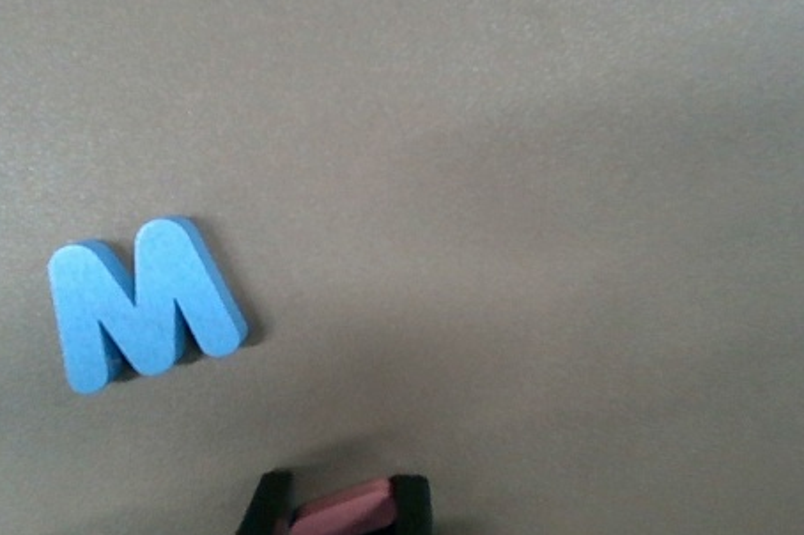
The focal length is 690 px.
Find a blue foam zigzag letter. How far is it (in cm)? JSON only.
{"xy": [115, 323], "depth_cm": 14.1}
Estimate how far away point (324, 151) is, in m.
0.14
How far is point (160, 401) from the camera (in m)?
0.15
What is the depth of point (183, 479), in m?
0.15
